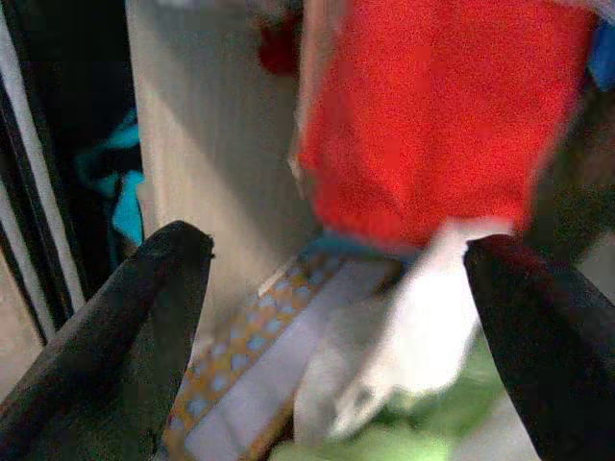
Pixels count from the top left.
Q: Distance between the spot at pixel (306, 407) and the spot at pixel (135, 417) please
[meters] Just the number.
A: 0.430
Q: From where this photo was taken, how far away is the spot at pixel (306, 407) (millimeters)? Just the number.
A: 454
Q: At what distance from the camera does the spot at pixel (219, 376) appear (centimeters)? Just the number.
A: 56.9
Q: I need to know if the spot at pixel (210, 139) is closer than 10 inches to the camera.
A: Nope.
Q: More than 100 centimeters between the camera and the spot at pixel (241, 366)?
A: Nope.
